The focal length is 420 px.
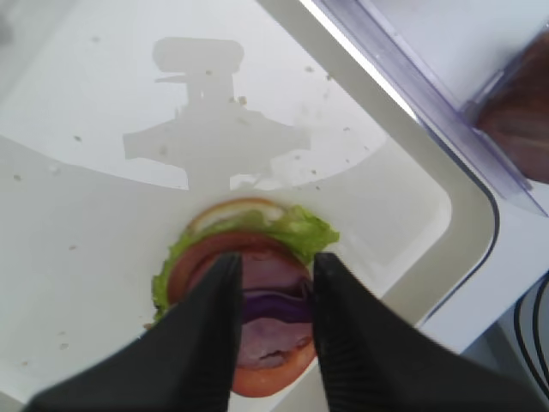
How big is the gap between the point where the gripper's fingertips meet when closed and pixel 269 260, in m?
0.058

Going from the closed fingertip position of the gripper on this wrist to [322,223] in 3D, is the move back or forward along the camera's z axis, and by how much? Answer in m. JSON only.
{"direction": "forward", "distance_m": 0.082}

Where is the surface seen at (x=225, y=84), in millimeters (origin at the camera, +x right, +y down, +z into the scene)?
(-23, -46, 190)

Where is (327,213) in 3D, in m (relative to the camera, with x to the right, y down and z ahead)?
(0.027, 0.014, 0.217)

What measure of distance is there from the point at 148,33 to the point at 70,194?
0.265 feet

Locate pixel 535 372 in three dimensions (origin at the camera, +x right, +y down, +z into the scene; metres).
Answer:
(0.218, 0.156, 0.354)

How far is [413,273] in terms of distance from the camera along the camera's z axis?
23.2cm

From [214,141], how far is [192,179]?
0.84 inches

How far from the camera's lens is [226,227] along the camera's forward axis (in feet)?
0.627

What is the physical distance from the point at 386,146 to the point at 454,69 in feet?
0.156

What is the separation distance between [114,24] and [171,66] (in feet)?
0.091

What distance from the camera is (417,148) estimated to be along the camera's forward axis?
208 millimetres

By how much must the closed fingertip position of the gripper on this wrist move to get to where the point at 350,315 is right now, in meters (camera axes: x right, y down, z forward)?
(0.014, -0.003, -0.039)

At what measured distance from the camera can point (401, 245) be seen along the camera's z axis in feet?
0.754

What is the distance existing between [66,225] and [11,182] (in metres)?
0.030

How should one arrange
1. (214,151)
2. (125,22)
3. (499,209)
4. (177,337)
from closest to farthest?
(177,337)
(125,22)
(214,151)
(499,209)

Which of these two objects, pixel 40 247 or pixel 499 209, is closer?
pixel 40 247

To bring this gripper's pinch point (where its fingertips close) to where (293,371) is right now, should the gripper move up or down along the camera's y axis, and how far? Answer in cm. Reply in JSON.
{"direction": "down", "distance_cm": 6.6}

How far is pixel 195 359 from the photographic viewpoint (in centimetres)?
6.7

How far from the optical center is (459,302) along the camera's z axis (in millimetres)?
248

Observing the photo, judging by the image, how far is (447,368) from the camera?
0.063 metres

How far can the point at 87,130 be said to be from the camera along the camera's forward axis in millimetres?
187

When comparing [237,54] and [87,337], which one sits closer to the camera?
[237,54]

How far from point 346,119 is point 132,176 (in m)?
0.105

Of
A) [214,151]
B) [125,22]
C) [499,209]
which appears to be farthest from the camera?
[499,209]

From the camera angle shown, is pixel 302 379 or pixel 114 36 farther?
pixel 302 379

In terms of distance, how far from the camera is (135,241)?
20.6cm
